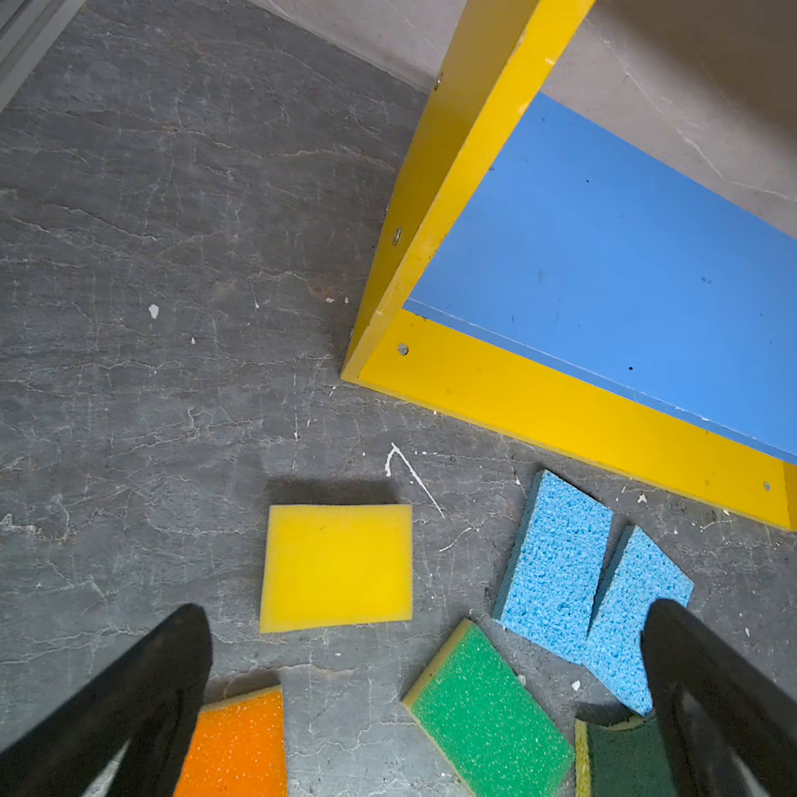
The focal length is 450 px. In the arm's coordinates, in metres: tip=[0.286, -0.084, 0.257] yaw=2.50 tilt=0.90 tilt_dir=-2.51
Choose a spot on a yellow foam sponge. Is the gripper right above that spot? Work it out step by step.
Yellow foam sponge: pixel (338, 552)
Going straight down, the gripper lands at: (306, 594)
Offset right in the picture ≈ 0.018 m
Offset up in the picture ≈ 0.024 m
Picture right, in the arm's axes = (cos(yaw), sin(yaw)) = (cos(2.50), sin(2.50)) = (-0.801, 0.598)
Picture up, in the arm's axes = (-sin(yaw), cos(yaw)) = (-0.598, -0.801)
Move = offset right × picture right + offset up × picture up = 0.018 × (-0.801, 0.598) + 0.024 × (-0.598, -0.801) = (-0.029, -0.008) m
Target = tip + move = (0.286, -0.084) + (-0.029, -0.008) = (0.257, -0.092) m
Distance to move = √((-0.029)² + (-0.008)²) = 0.030 m
Lined up (within 0.02 m)? 0.030 ≥ 0.02, so no
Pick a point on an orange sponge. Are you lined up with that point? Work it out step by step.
Orange sponge: pixel (236, 759)
Going straight down, the gripper lands at: (306, 594)
Offset right in the picture ≈ -0.030 m
Offset up in the picture ≈ -0.081 m
Picture right, in the arm's axes = (cos(yaw), sin(yaw)) = (cos(2.50), sin(2.50)) = (-0.801, 0.598)
Picture up, in the arm's axes = (-sin(yaw), cos(yaw)) = (-0.598, -0.801)
Move = offset right × picture right + offset up × picture up = -0.030 × (-0.801, 0.598) + (-0.081) × (-0.598, -0.801) = (0.072, 0.047) m
Target = tip + move = (0.286, -0.084) + (0.072, 0.047) = (0.358, -0.037) m
Distance to move = √(0.072² + 0.047²) = 0.086 m
Lined up (within 0.02 m)? 0.086 ≥ 0.02, so no
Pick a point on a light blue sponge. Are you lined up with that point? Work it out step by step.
Light blue sponge: pixel (559, 549)
Going straight down, the gripper lands at: (306, 594)
Offset right in the picture ≈ 0.207 m
Offset up in the picture ≈ 0.026 m
Picture right, in the arm's axes = (cos(yaw), sin(yaw)) = (cos(2.50), sin(2.50)) = (-0.801, 0.598)
Picture up, in the arm's axes = (-sin(yaw), cos(yaw)) = (-0.598, -0.801)
Move = offset right × picture right + offset up × picture up = 0.207 × (-0.801, 0.598) + 0.026 × (-0.598, -0.801) = (-0.181, 0.103) m
Target = tip + move = (0.286, -0.084) + (-0.181, 0.103) = (0.105, 0.019) m
Distance to move = √((-0.181)² + 0.103²) = 0.208 m
Lined up (within 0.02 m)? 0.208 ≥ 0.02, so no
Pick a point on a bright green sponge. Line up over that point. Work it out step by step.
Bright green sponge: pixel (489, 726)
Going straight down, the gripper lands at: (306, 594)
Offset right in the picture ≈ 0.132 m
Offset up in the picture ≈ -0.081 m
Picture right, in the arm's axes = (cos(yaw), sin(yaw)) = (cos(2.50), sin(2.50)) = (-0.801, 0.598)
Picture up, in the arm's axes = (-sin(yaw), cos(yaw)) = (-0.598, -0.801)
Move = offset right × picture right + offset up × picture up = 0.132 × (-0.801, 0.598) + (-0.081) × (-0.598, -0.801) = (-0.057, 0.144) m
Target = tip + move = (0.286, -0.084) + (-0.057, 0.144) = (0.229, 0.060) m
Distance to move = √((-0.057)² + 0.144²) = 0.155 m
Lined up before moving (within 0.02 m)? 0.155 ≥ 0.02, so no
